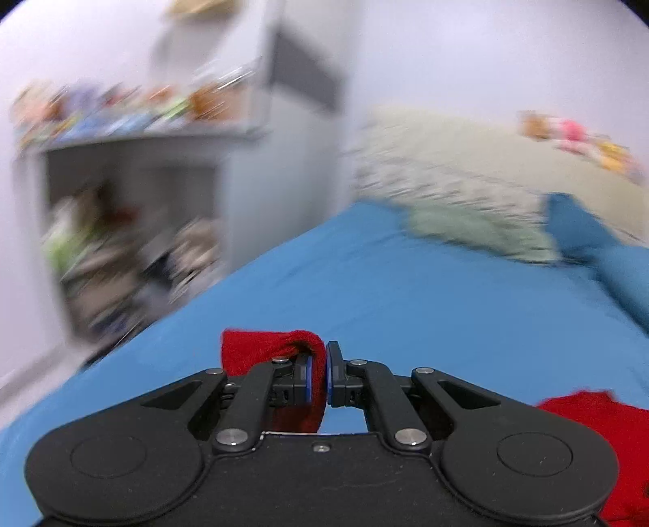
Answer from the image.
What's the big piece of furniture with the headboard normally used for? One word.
Sleeping
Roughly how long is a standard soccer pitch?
It's usually about 100 to 110 metres long.
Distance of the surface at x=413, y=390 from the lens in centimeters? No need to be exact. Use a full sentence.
The z-distance from the camera to the surface at x=413, y=390 is 9 cm.
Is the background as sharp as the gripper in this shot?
No, the background is blurred, while the gripper looks fairly crisp.
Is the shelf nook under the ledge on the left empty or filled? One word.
Filled
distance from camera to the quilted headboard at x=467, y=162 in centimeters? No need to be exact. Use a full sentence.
The scene depth at the quilted headboard at x=467, y=162 is 126 cm.
